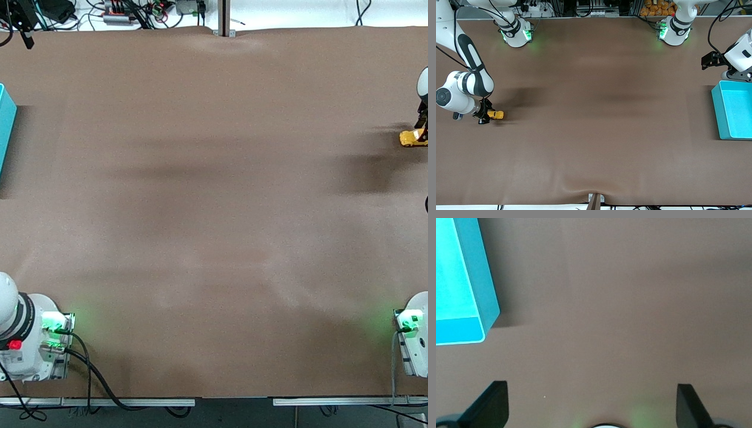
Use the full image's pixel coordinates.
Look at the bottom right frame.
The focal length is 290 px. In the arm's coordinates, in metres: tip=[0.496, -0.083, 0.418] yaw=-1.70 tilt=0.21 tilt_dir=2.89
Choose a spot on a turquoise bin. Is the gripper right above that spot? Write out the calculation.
Turquoise bin: pixel (474, 280)
Going straight down, the gripper lands at: (610, 260)
Error right in the image ~ -0.241 m
Error up in the image ~ -0.018 m
Image right, in the arm's axes = (cos(yaw), sin(yaw)) = (cos(-1.70), sin(-1.70)) = (-0.129, -0.992)
Image up, in the arm's axes = (-sin(yaw), cos(yaw)) = (0.992, -0.129)
Move = error right * image right + error up * image up = -0.241 * (-0.129, -0.992) + (-0.018) * (0.992, -0.129) = (0.013, 0.241) m
Goal = tip + move = (0.496, -0.083) + (0.013, 0.241) = (0.509, 0.158) m
Length of the move = sqrt(0.013**2 + 0.241**2) = 0.241 m
Lined up (within 0.02 m)? 0.241 >= 0.02, so no
